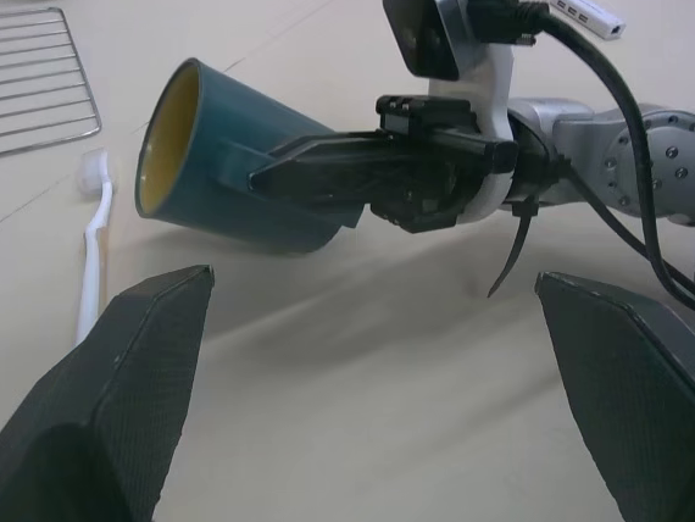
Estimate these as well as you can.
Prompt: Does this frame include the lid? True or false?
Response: false

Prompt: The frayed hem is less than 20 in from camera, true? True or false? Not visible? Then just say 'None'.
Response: None

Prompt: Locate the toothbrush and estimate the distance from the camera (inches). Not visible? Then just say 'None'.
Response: (93, 254), 11 in

